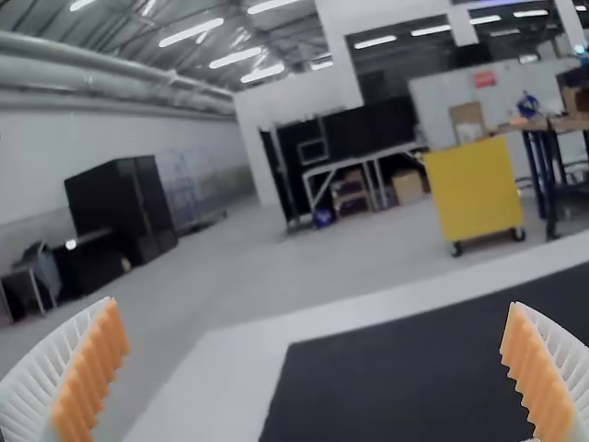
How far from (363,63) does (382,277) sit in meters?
4.054

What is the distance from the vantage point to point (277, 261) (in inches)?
213.25

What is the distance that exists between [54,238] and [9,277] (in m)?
0.911

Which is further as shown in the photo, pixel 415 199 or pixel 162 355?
pixel 415 199

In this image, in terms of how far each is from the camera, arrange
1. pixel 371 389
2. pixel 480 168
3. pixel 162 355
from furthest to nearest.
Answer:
pixel 480 168 > pixel 162 355 > pixel 371 389

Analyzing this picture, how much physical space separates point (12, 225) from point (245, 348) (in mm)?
4823

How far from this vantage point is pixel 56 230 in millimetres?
5379

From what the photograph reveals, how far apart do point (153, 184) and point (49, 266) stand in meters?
2.453

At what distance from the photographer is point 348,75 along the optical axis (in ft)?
22.820

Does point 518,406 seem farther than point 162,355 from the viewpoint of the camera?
No

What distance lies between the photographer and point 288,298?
13.076 ft

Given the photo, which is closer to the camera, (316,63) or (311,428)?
(311,428)

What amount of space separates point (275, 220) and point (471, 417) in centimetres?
748.2

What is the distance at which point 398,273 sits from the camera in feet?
12.874

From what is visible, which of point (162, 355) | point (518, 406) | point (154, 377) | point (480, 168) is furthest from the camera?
point (480, 168)

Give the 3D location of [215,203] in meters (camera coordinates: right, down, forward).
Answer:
(-1.743, -0.450, 8.594)

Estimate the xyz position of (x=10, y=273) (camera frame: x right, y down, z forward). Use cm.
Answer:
(-329.0, 46.9, 447.5)

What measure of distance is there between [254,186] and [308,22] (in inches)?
127.46

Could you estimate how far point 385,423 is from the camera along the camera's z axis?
0.573 meters

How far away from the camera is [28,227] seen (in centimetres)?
488.0

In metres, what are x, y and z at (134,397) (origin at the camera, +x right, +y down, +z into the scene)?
(-1.046, 0.957, 2.598)

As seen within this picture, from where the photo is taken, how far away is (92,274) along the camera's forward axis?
585.4cm

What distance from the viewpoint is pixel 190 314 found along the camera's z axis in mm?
4215
